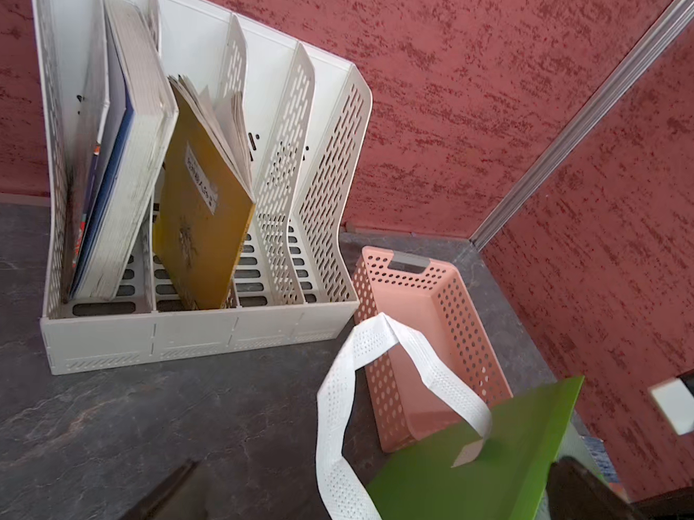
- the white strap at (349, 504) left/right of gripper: left
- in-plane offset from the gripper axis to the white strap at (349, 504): left: 0.6 inches, down: 4.2 inches
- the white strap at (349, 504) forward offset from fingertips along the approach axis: 2.3 inches
